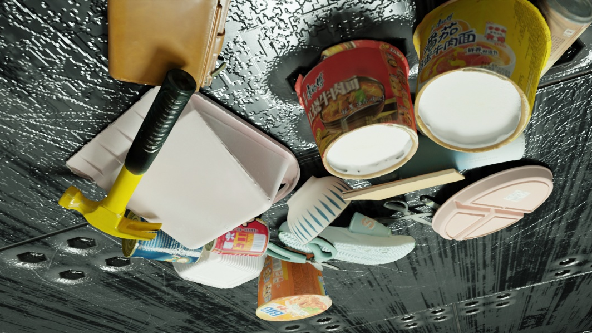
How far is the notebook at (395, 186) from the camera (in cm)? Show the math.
Edge pixels: (343, 200), (462, 174)
Physical span ~ 17.9 cm
Apparent span = sqrt((462 - 343)**2 + (200 - 174)**2) = 122 px
Focal length ~ 510 px
Distance from the camera = focal length * physical span / apparent span = 510 * 17.9 / 122 = 74.8 cm
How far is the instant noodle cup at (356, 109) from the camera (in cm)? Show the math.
Edge pixels: (356, 39), (356, 180)
Physical span ~ 16.2 cm
Apparent span = 180 - 39 = 141 px
Distance from the camera = focal length * physical span / apparent span = 510 * 16.2 / 141 = 58.6 cm
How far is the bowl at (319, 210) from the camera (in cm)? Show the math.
Edge pixels: (289, 231), (341, 179)
Physical span ~ 11.2 cm
Apparent span = sqrt((341 - 289)**2 + (231 - 179)**2) = 74 px
Distance from the camera = focal length * physical span / apparent span = 510 * 11.2 / 74 = 77.2 cm
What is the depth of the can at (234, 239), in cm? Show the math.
Edge pixels: (205, 245), (267, 245)
Physical span ~ 10.3 cm
Apparent span = 267 - 205 = 62 px
Distance from the camera = focal length * physical span / apparent span = 510 * 10.3 / 62 = 84.7 cm
